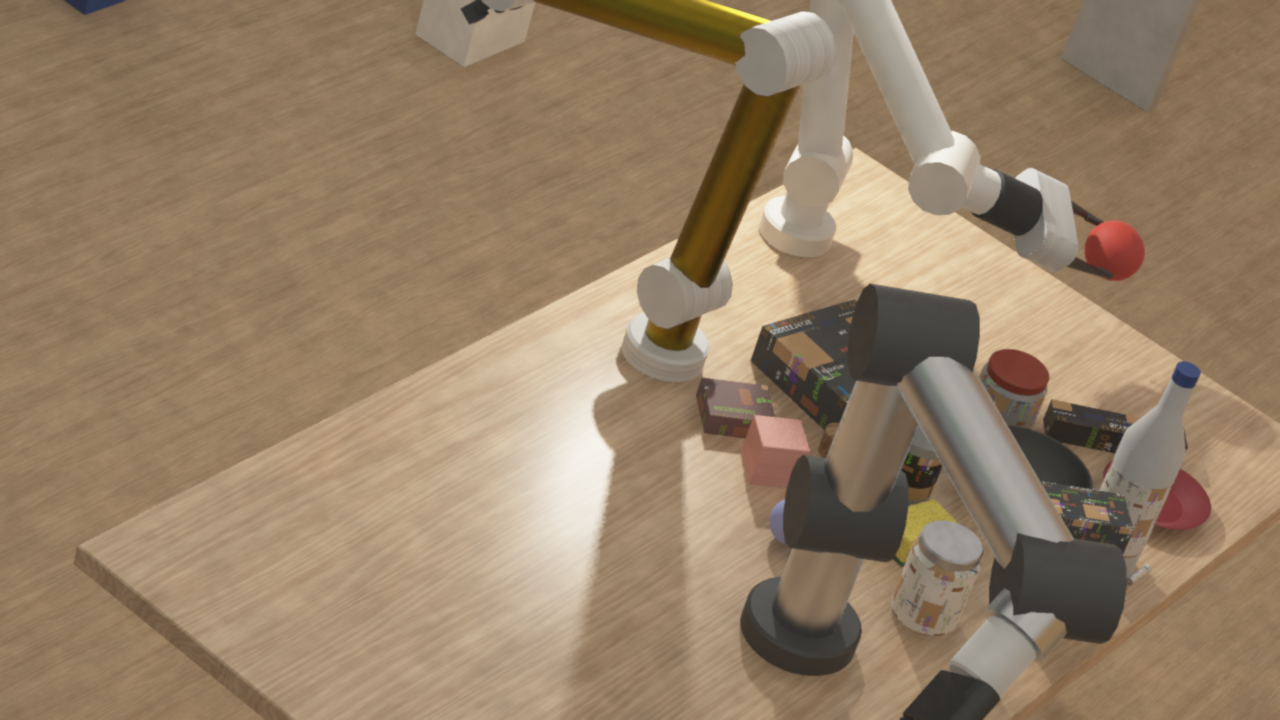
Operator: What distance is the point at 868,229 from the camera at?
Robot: 4.45 m
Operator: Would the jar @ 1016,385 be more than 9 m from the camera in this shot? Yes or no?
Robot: no
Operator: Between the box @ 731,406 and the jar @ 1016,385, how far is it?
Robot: 0.36 m
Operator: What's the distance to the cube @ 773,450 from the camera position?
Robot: 3.91 m
